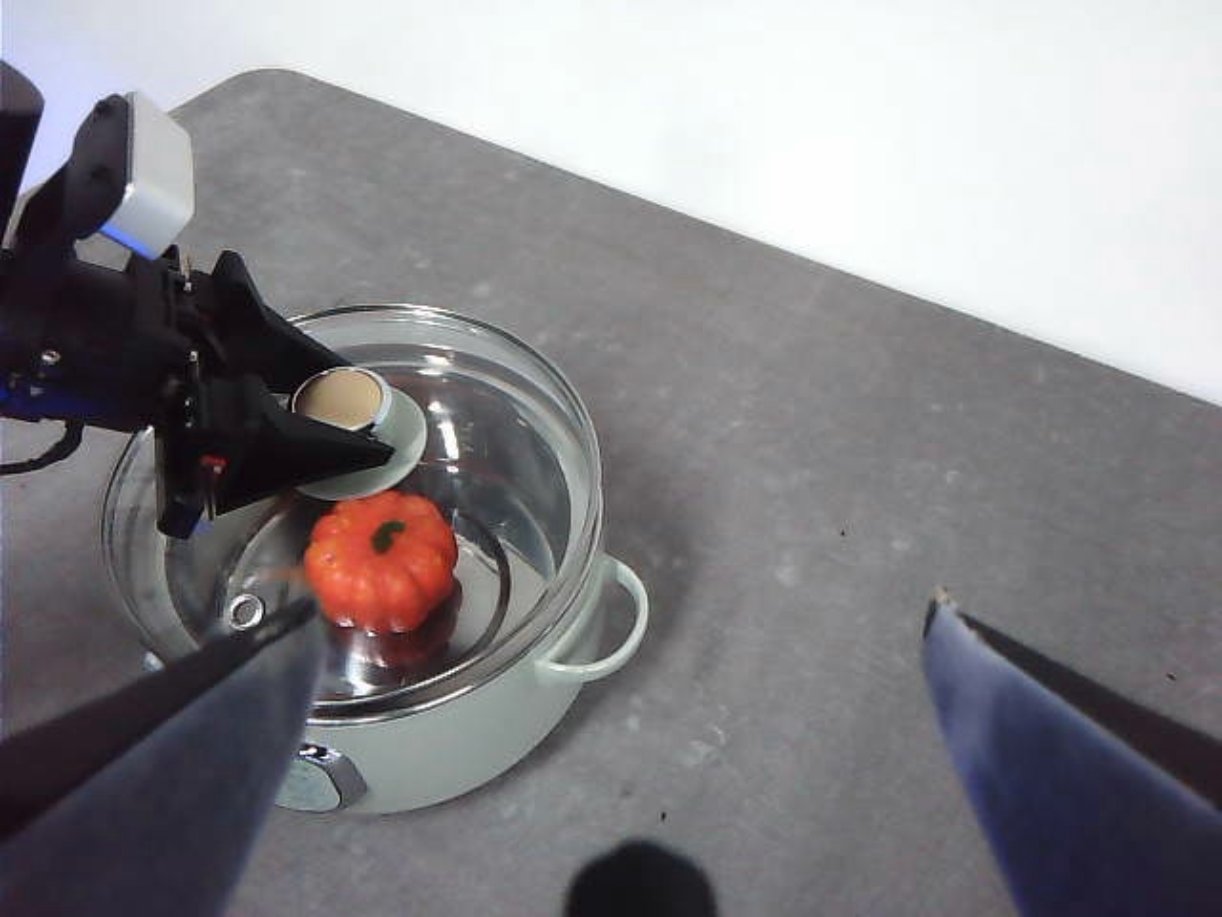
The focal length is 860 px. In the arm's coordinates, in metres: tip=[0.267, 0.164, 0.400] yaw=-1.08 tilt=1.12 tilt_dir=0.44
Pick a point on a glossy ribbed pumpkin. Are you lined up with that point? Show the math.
Glossy ribbed pumpkin: at (382, 560)
Spot straight below the gripper: below the image
Gap right in the image ~ -0.100 m
Gap up in the image ~ 0.196 m
Image right, in the arm's axes = (cos(yaw), sin(yaw)) = (cos(-1.08), sin(-1.08)) = (0.471, -0.882)
Image up, in the arm's axes = (-sin(yaw), cos(yaw)) = (0.882, 0.471)
Move = gap right * image right + gap up * image up = -0.100 * (0.471, -0.882) + 0.196 * (0.882, 0.471) = (0.126, 0.181) m
Target = tip + move = (0.267, 0.164) + (0.126, 0.181) = (0.393, 0.345) m
Length of the move = sqrt(0.126**2 + 0.181**2) = 0.221 m
Lined up (within 0.02 m)? 0.221 >= 0.02, so no
